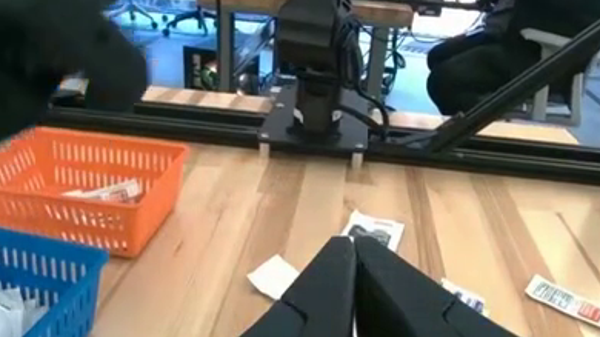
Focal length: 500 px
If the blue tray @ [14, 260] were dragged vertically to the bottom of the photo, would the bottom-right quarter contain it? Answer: no
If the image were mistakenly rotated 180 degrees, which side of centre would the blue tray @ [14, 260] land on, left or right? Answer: right
